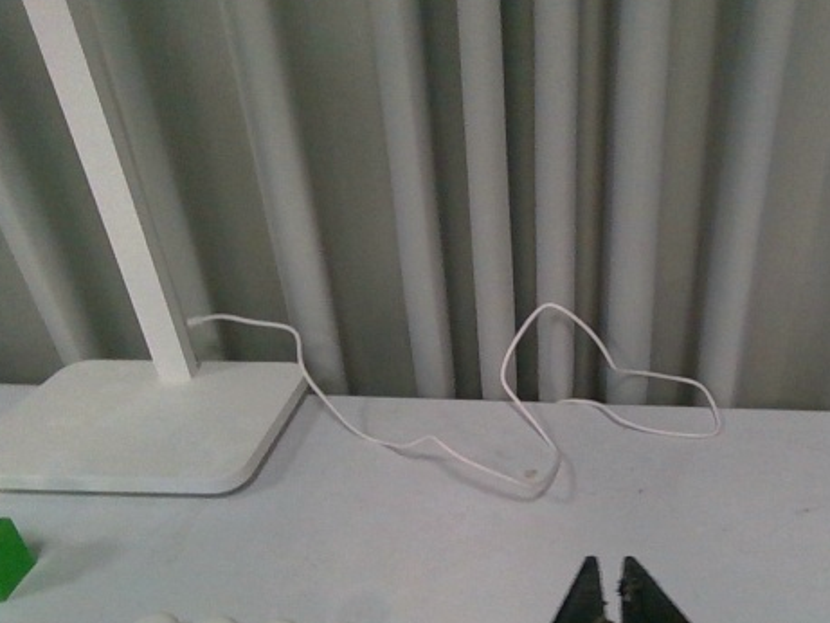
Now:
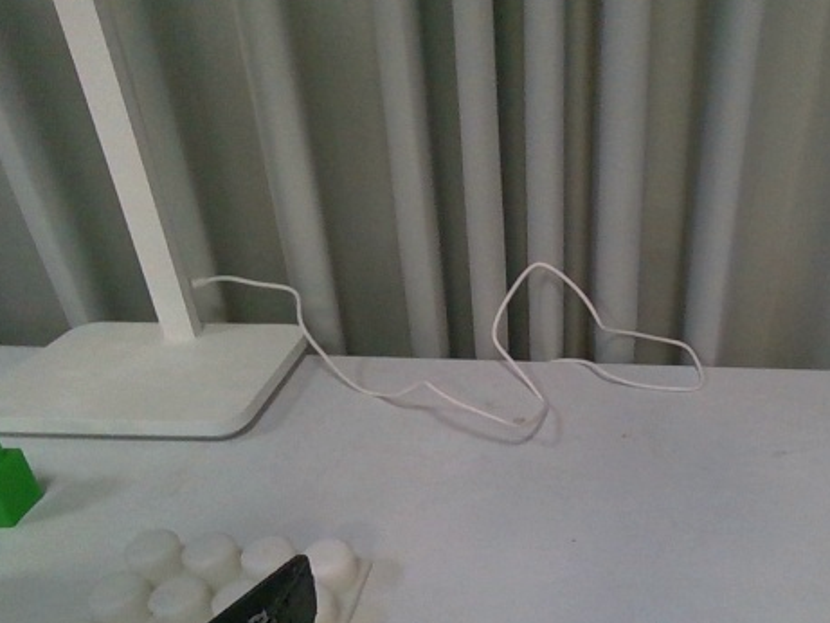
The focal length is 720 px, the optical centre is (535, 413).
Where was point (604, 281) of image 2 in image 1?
[616, 315]
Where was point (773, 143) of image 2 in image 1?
[794, 178]
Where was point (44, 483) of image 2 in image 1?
[36, 548]
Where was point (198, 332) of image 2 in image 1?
[195, 372]
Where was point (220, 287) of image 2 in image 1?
[217, 324]
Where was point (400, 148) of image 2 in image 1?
[404, 184]
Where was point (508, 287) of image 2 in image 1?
[516, 327]
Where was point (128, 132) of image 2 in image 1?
[117, 171]
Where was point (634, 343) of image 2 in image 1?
[647, 382]
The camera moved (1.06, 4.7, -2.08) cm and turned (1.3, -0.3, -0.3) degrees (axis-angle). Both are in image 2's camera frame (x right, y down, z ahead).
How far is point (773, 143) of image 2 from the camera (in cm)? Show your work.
In image 1: (794, 178)
Lens distortion: small
With the camera's turn undone = (794, 178) rotated by (-1.3, 0.3, 0.3) degrees = (798, 197)
Disparity in y = 197 - 143 = 54 px
Pixels from centre = 197 - 413 = -216 px
Depth = (focal length * move down - pixels from centre * move ahead) / disparity = (720 * 4.7 - (-216) * (-2.08)) / 54 = (3384 - 449.28) / 54 = 2934.72 / 54 = 54.3 cm
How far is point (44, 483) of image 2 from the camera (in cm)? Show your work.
In image 1: (36, 548)
Lens distortion: small
With the camera's turn undone = (36, 548) rotated by (-1.3, 0.3, 0.3) degrees = (39, 562)
Disparity in y = 562 - 483 = 79 px
Pixels from centre = 562 - 413 = 149 px
Depth = (focal length * move down - pixels from centre * move ahead) / disparity = (720 * 4.7 - 149 * (-2.08)) / 79 = (3384 - (-309.92)) / 79 = 3693.92 / 79 = 46.8 cm
